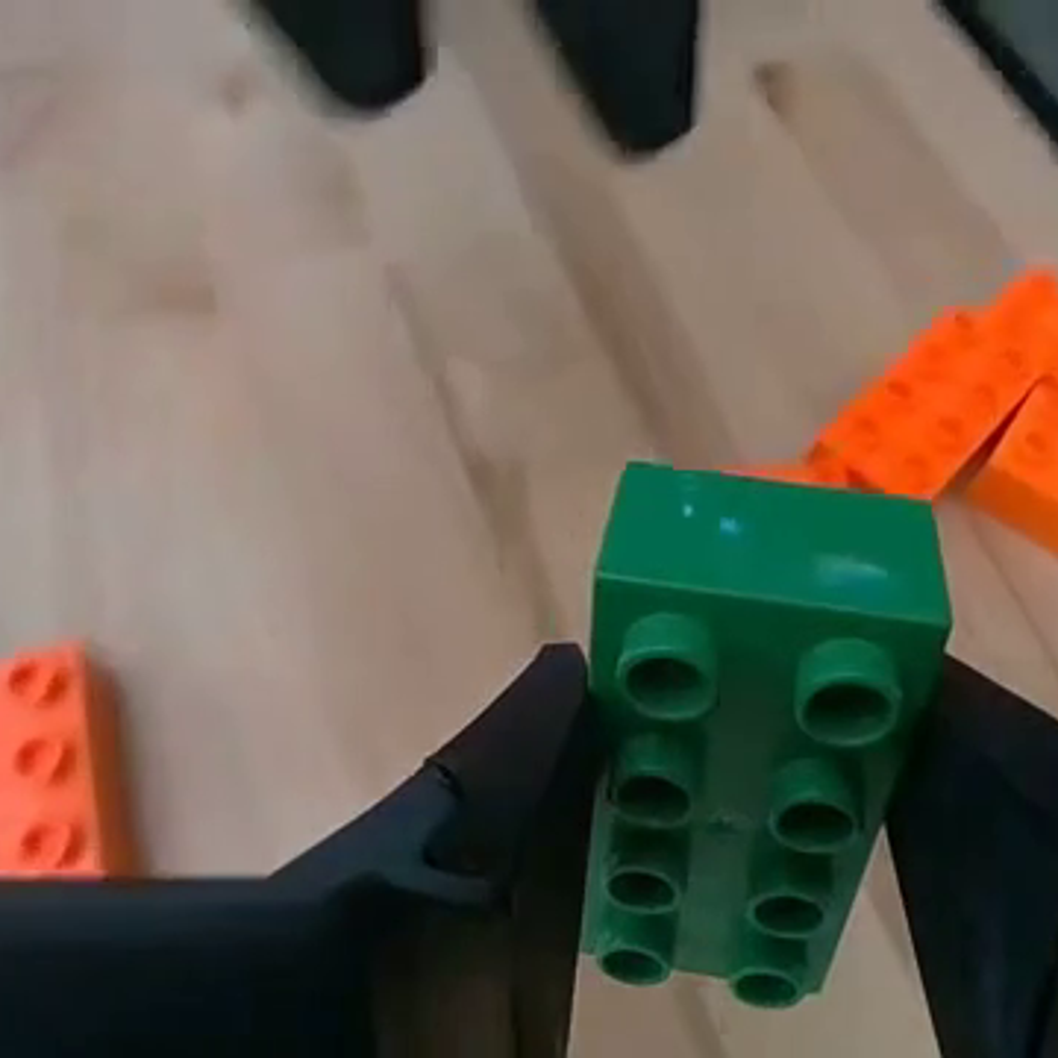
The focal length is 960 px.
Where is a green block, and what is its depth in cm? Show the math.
Pixel: (774, 615)
Edge pixels: (606, 722), (900, 761)
Size in pixels = sqrt((900 - 606)^2 + (761 - 722)^2) = 297 px
Actual size ≈ 2.8 cm
Distance = focal length * actual size / size in pixels = 960 * 2.8 / 297 = 9.1 cm
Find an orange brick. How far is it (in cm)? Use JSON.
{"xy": [1053, 474], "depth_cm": 23.8}
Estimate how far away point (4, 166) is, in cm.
26.7
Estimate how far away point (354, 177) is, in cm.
28.1
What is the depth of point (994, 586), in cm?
24.3
